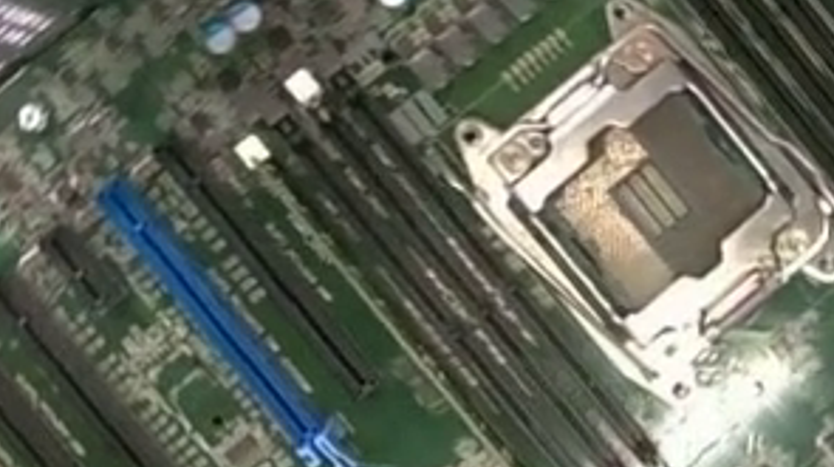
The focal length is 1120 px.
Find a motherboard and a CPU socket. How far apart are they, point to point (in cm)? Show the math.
Motherboard: at (482, 162), depth: about 32.3 cm
CPU socket: at (637, 185), depth: about 32.5 cm
Difference across the image: about 4.6 cm
Depth difference = 32.5 - 32.3 = 0.2 cm
Straight-line distance = sqrt(difference across the image^2 + depth difference^2) = sqrt(4.6^2 + 0.2^2) = 4.6 cm
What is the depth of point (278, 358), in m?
0.32
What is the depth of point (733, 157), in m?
0.33
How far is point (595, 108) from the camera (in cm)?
31.9
